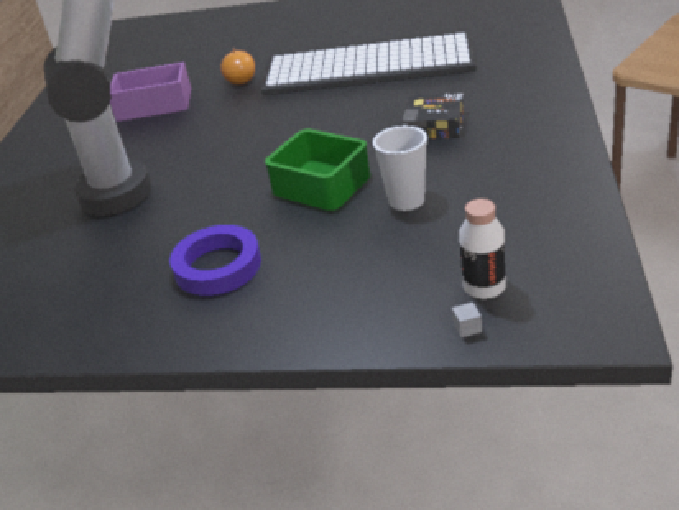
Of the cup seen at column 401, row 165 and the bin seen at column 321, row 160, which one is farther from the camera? The bin
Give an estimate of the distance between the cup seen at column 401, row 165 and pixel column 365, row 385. 29.7 cm
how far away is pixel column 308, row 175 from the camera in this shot 111.0 cm
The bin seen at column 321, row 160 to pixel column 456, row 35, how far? 41.7 cm
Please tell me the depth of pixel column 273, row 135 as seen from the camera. 131.4 cm
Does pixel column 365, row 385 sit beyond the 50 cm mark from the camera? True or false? True
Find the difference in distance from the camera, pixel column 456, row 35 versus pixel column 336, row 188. 35.8 cm
